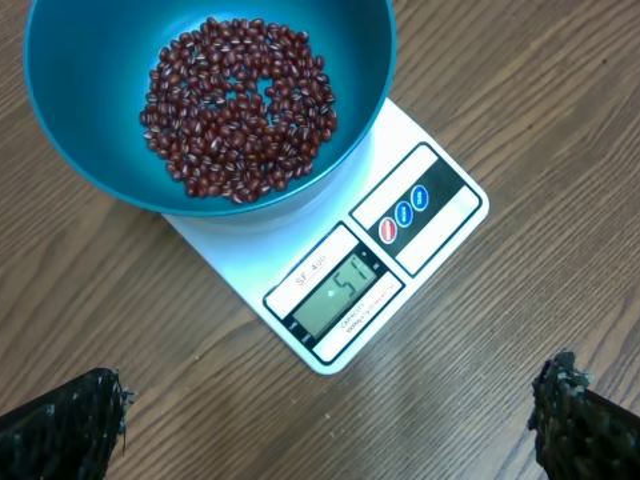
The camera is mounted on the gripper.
[INFO] the blue bowl near (80, 122) distance from lens: 216 millimetres
[INFO] the scale near (240, 254) depth value: 258 millimetres
[INFO] deeper object, the point at (38, 447) vs the point at (70, 75): The point at (70, 75)
[INFO] the point at (527, 78) observed depth: 301 millimetres
[INFO] the point at (614, 370) distance from viewpoint: 263 millimetres
[INFO] closer to viewer the point at (10, 114) vs the point at (348, 50): The point at (348, 50)
[INFO] the point at (344, 222) camera depth: 262 millimetres
